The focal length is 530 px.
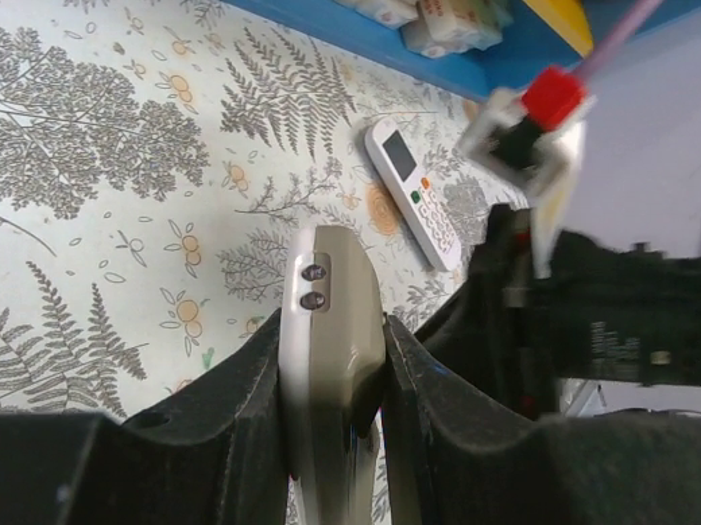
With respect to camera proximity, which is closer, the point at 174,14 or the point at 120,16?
the point at 120,16

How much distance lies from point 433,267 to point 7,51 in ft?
1.157

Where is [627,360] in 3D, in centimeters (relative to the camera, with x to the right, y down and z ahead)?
(11.7, 4.1, 22.3)

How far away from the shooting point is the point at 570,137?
0.201 metres

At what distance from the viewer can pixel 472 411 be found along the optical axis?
0.080m

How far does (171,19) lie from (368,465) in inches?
11.11

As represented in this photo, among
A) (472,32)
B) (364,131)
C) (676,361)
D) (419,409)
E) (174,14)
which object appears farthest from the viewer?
(472,32)

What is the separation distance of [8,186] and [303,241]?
164mm

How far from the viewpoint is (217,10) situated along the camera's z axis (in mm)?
340

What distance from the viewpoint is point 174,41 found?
12.02 inches

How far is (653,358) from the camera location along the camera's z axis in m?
0.218

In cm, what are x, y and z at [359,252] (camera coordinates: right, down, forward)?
(0.2, -0.2, 12.3)

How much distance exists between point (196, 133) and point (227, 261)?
76 millimetres

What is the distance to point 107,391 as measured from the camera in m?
0.228

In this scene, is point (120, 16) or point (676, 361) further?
point (120, 16)

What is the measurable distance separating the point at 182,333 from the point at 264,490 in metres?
0.189

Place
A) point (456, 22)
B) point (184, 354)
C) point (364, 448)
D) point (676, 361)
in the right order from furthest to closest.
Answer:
point (456, 22) → point (184, 354) → point (676, 361) → point (364, 448)

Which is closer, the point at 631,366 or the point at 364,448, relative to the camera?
the point at 364,448

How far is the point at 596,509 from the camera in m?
0.031

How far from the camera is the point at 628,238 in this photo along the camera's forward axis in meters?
0.716

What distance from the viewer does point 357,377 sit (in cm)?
10.3

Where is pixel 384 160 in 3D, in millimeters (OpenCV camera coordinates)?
(27, -82, 424)

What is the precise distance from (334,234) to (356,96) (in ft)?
1.158
